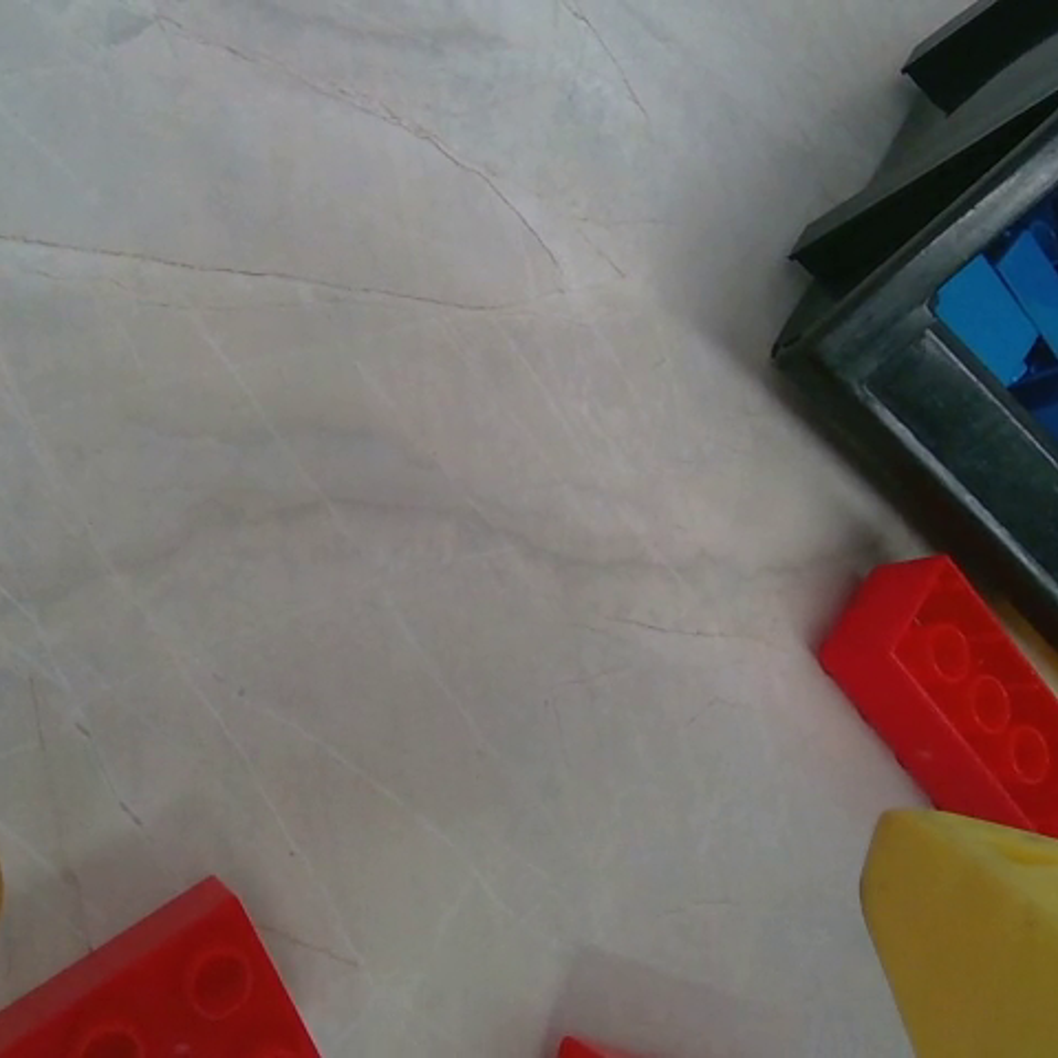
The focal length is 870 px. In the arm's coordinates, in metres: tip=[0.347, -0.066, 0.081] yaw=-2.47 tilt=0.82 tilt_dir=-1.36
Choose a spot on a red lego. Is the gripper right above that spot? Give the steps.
Red lego: pixel (918, 651)
Spot straight below the gripper: (272, 822)
Offset right in the image ≈ 0.132 m
Offset up in the image ≈ 0.032 m
Image right, in the arm's axes = (cos(yaw), sin(yaw)) = (cos(-2.47), sin(-2.47)) = (-0.783, -0.622)
Image up, in the arm's axes = (-sin(yaw), cos(yaw)) = (0.622, -0.783)
Move = offset right × image right + offset up × image up = 0.132 × (-0.783, -0.622) + 0.032 × (0.622, -0.783) = (-0.083, -0.107) m
Target = tip + move = (0.347, -0.066) + (-0.083, -0.107) = (0.264, -0.173) m
Distance to move = √((-0.083)² + (-0.107)²) = 0.135 m
Lined up (within 0.02 m)? 0.135 ≥ 0.02, so no
